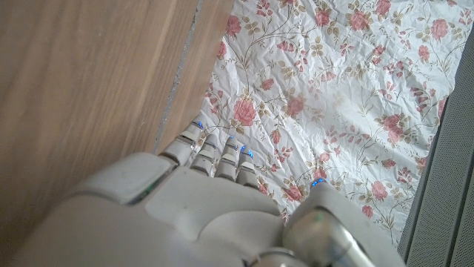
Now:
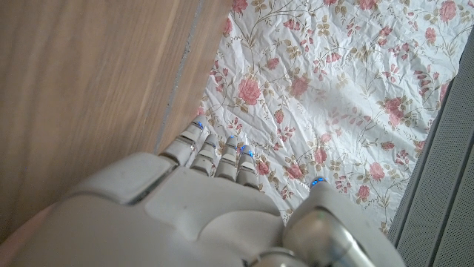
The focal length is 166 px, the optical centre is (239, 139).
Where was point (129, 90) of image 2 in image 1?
[106, 138]
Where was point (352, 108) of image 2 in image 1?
[350, 126]
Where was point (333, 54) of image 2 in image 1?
[328, 73]
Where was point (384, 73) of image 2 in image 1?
[380, 90]
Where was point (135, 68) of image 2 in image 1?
[114, 115]
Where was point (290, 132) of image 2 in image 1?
[288, 152]
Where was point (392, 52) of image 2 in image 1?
[386, 70]
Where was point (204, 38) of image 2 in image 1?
[196, 66]
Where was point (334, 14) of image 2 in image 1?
[327, 35]
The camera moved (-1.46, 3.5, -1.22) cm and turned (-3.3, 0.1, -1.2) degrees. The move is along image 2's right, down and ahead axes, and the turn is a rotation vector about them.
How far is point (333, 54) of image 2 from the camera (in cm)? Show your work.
In image 1: (328, 73)
Lens distortion: small, but non-square pixels can throw off triangulation
Depth by eye ≈ 56.4 cm
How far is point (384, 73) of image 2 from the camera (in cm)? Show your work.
In image 1: (380, 90)
Lens distortion: small, but non-square pixels can throw off triangulation
Depth by eye ≈ 57.5 cm
